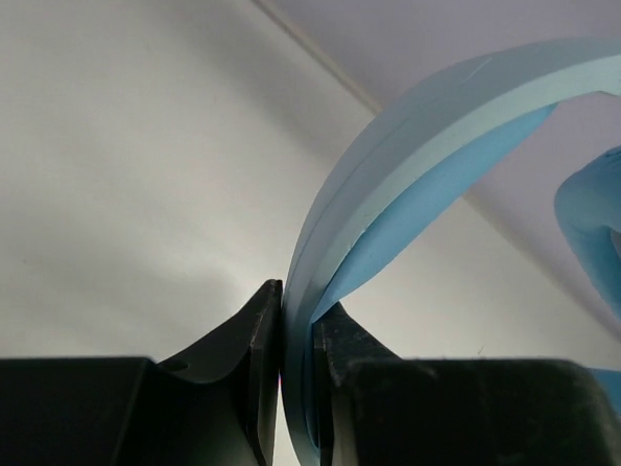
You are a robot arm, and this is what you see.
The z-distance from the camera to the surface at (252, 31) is 43.5 centimetres.
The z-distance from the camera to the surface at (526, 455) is 2.9 centimetres.
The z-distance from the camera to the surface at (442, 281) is 51.7 centimetres.
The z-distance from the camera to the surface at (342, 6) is 42.9 centimetres.
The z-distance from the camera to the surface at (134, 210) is 33.1 centimetres.
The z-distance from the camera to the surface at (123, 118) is 34.2 centimetres.
